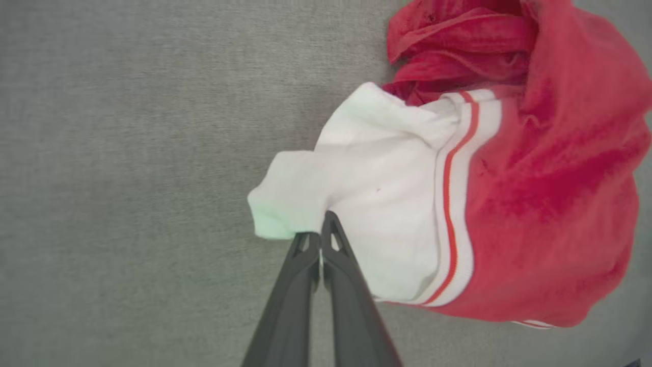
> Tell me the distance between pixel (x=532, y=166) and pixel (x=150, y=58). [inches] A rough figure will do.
around 10 in
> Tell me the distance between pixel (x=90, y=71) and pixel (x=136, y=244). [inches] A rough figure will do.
around 4 in
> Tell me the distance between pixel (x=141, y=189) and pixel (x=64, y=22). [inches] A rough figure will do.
around 5 in
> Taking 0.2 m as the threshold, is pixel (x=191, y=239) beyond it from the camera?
no
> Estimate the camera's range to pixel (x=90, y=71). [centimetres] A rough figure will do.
around 15 cm
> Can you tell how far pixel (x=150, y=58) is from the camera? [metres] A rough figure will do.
around 0.16 m
